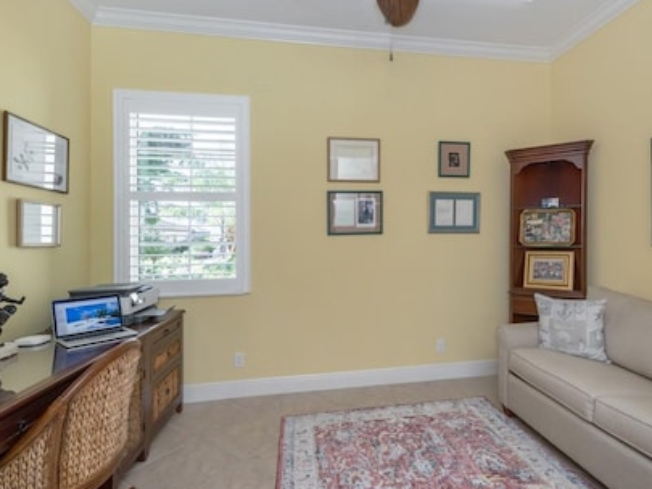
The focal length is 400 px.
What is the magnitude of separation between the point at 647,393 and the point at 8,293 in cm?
328

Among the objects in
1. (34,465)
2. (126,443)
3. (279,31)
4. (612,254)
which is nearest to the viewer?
(34,465)

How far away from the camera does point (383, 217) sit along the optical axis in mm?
3293

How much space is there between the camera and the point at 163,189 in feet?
10.5

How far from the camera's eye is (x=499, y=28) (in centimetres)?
303

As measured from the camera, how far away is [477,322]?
3355mm

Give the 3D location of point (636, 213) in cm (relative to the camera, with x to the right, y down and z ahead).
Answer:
(214, -21, 246)

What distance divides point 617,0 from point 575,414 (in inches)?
108

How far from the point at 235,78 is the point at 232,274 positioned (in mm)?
1511

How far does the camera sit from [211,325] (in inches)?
126

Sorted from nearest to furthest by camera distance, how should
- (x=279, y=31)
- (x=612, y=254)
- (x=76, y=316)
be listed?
(x=76, y=316) → (x=612, y=254) → (x=279, y=31)

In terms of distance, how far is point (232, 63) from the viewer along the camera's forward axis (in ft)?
10.6

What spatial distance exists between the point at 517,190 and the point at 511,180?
0.33 ft

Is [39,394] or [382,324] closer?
[39,394]

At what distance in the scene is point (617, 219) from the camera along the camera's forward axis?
263 cm

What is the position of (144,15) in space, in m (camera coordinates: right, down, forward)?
(-1.27, -1.66, 3.14)

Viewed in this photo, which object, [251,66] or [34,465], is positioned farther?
[251,66]

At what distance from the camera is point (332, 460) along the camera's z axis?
7.23ft

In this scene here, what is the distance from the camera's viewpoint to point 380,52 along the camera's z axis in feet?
10.8

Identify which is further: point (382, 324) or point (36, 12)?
point (382, 324)

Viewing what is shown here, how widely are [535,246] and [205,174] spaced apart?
2.68 m

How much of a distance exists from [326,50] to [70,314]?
255 centimetres

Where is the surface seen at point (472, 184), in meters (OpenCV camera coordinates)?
(1.31, -0.52, 3.35)
